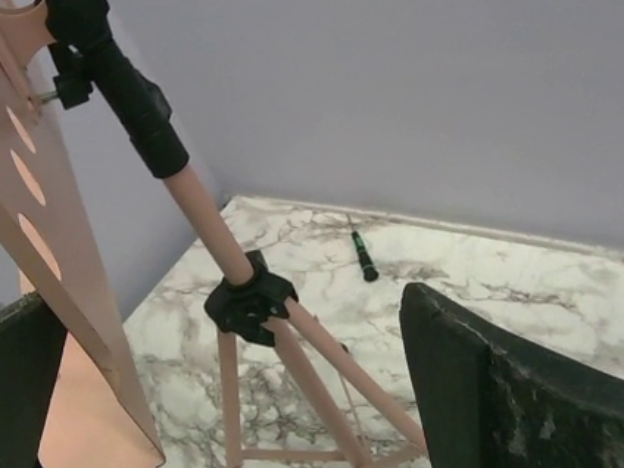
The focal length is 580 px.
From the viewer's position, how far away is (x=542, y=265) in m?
0.687

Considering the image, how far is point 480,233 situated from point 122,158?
0.540 m

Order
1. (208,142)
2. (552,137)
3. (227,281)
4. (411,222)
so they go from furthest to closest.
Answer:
(208,142)
(411,222)
(552,137)
(227,281)

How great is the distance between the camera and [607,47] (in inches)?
20.69

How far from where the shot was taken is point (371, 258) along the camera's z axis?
2.596 feet

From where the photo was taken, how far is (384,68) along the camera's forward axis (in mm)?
670

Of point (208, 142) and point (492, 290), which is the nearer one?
point (492, 290)

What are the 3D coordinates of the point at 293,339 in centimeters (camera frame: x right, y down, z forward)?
(-1.4, 7.3, 40.5)

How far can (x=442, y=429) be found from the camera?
12.0 centimetres

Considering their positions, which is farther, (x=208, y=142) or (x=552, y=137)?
(x=208, y=142)

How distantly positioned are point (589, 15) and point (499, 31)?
79mm

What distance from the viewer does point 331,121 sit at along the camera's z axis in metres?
0.781

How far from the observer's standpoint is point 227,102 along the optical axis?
2.863ft

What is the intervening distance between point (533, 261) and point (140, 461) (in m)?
0.618

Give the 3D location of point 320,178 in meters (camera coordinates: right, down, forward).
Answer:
(0.011, -0.084, 0.883)

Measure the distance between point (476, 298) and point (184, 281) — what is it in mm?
444

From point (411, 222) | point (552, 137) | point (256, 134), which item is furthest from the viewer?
point (256, 134)

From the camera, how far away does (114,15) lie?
2.803 feet

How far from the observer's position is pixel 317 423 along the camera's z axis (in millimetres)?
639

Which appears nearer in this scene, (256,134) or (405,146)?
(405,146)

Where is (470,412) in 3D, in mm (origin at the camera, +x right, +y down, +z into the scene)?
(27, 31, 104)

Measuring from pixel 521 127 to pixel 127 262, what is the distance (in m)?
0.617

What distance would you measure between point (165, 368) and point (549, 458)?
2.473 feet
